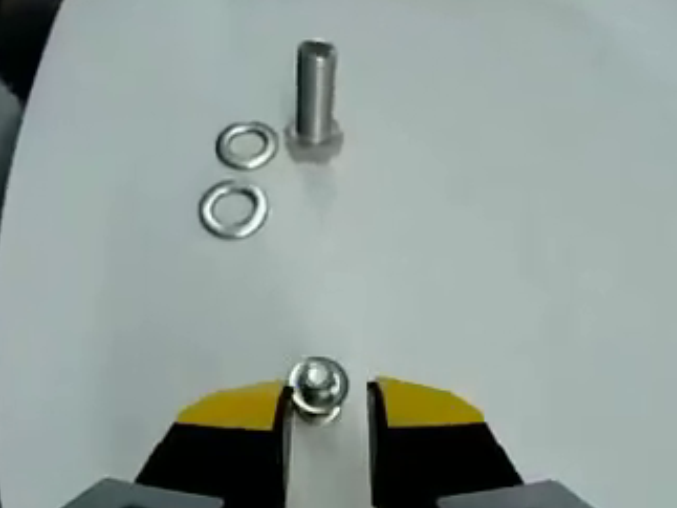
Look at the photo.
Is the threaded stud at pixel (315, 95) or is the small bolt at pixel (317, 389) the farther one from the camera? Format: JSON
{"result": "threaded stud"}
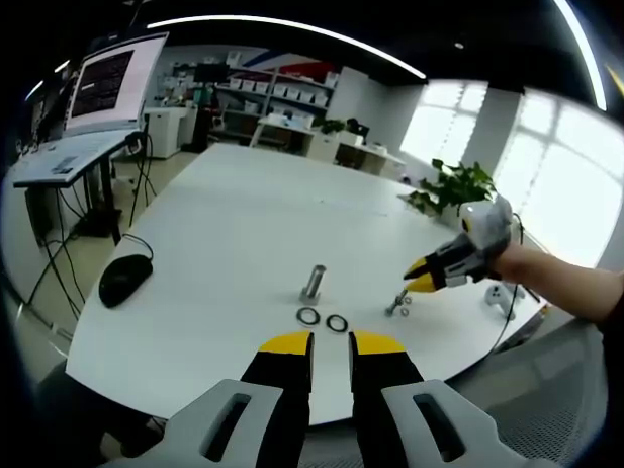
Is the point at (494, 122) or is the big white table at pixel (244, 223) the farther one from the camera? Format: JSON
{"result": "point at (494, 122)"}
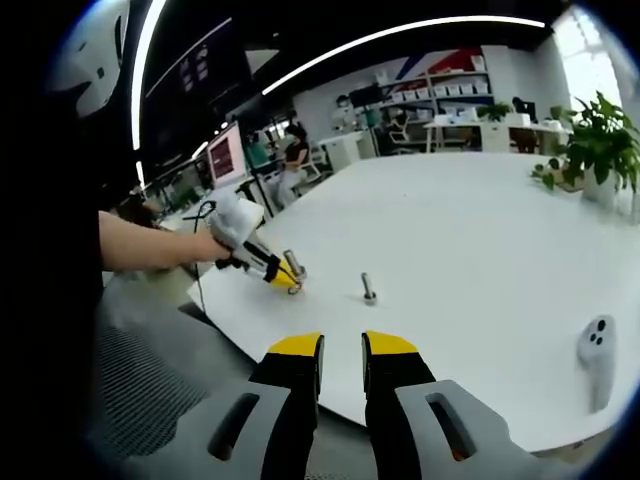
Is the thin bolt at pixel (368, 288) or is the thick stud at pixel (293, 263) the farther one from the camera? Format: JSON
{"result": "thick stud"}
